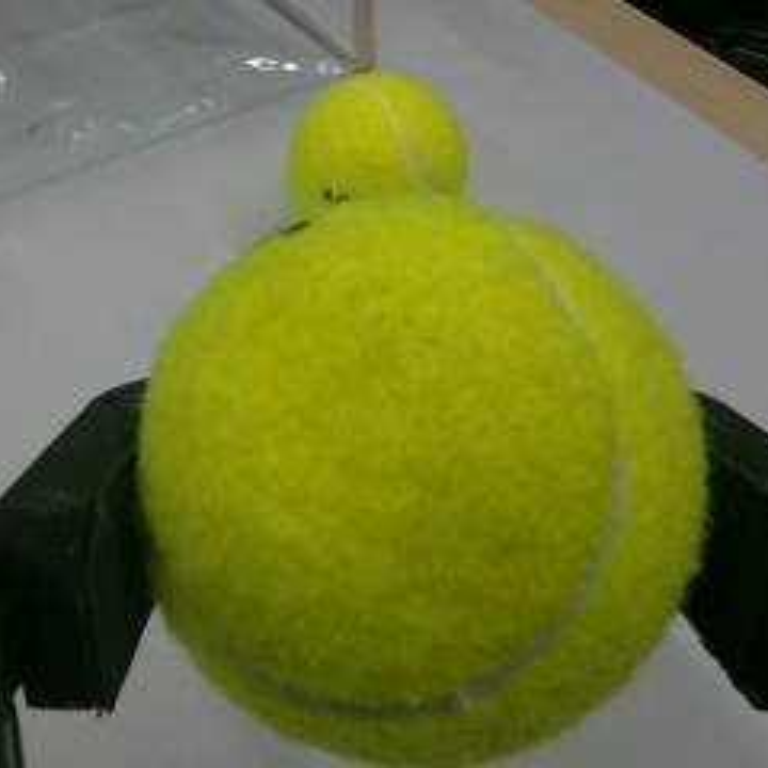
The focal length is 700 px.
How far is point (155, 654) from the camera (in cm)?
18.7
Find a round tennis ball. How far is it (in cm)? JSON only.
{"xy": [424, 456], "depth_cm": 6.3}
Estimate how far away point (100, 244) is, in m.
0.27
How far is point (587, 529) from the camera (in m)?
0.06
